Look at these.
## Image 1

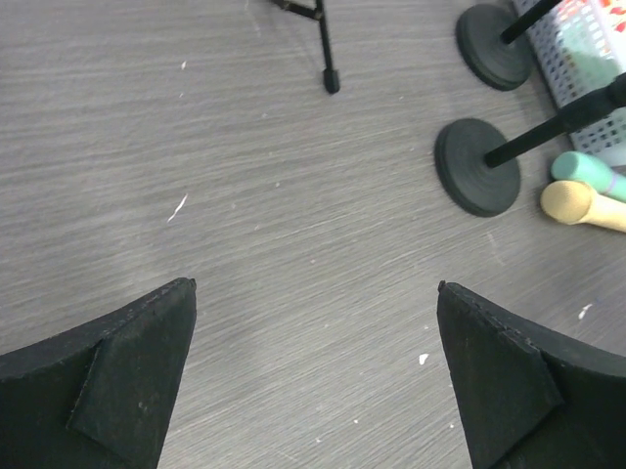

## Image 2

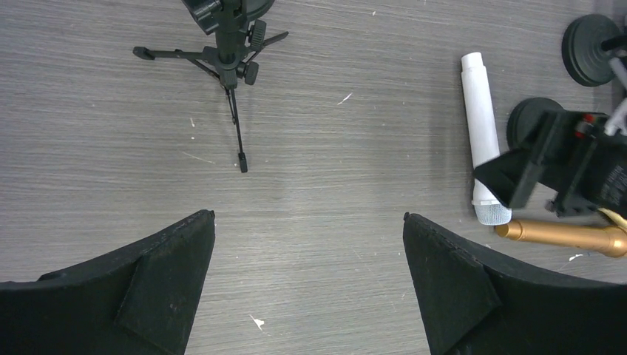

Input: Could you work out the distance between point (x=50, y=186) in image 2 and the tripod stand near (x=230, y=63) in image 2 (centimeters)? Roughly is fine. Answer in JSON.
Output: {"answer_cm": 23}
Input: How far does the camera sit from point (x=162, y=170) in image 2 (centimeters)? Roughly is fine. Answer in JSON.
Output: {"answer_cm": 35}
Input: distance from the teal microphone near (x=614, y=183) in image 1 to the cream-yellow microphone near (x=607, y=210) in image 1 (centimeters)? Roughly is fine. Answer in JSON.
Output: {"answer_cm": 5}
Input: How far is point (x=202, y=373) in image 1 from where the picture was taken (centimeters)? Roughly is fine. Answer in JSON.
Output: {"answer_cm": 30}
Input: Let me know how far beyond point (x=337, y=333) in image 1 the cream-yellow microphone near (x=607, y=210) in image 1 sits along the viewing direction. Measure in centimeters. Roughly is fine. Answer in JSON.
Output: {"answer_cm": 12}
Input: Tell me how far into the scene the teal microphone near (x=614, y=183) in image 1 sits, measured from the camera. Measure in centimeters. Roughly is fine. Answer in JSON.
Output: {"answer_cm": 49}
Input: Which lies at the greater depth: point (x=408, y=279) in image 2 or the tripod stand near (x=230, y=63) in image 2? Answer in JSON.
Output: {"answer": "point (x=408, y=279) in image 2"}
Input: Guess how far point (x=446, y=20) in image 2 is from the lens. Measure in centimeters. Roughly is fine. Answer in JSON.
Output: {"answer_cm": 45}
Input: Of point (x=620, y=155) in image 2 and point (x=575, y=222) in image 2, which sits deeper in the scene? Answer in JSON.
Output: {"answer": "point (x=575, y=222) in image 2"}
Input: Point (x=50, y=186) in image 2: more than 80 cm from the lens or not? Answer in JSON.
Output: {"answer": false}
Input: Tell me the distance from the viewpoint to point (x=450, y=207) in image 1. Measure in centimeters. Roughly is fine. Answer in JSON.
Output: {"answer_cm": 42}
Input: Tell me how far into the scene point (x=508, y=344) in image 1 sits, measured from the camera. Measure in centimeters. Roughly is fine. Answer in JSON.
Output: {"answer_cm": 9}
